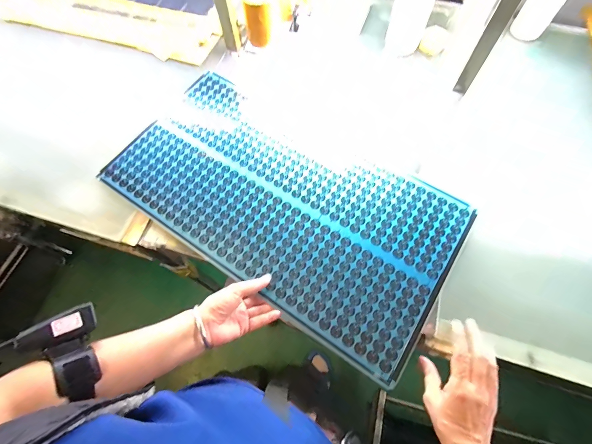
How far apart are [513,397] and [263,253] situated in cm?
128.9

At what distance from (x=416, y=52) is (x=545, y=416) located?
4.374 ft

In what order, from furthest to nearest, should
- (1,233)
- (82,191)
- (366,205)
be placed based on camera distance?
(1,233) > (82,191) > (366,205)

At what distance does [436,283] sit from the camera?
1.563 feet

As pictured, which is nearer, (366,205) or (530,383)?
(366,205)

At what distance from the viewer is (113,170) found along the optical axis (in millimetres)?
587

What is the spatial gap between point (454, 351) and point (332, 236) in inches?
9.33

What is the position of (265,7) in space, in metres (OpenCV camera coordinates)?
(-0.063, -0.451, 0.638)

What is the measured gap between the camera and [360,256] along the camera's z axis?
0.50 m

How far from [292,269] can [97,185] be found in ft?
1.40

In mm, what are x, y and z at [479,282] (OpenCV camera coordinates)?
(321, 106, 530)

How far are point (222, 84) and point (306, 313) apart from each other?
0.53m

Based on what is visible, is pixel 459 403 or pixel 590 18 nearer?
pixel 459 403

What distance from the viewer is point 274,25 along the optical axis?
70.5cm

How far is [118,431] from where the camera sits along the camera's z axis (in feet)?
0.60

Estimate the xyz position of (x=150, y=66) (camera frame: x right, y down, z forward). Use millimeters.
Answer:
(-604, -644, 1258)

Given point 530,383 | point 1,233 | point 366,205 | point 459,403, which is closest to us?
point 459,403

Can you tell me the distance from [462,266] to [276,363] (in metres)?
1.03

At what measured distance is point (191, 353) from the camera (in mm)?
387

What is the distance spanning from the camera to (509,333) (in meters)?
0.49

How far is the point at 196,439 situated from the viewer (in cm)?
19.8

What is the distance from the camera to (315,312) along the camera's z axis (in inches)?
18.16

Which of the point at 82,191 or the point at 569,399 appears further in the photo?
the point at 569,399
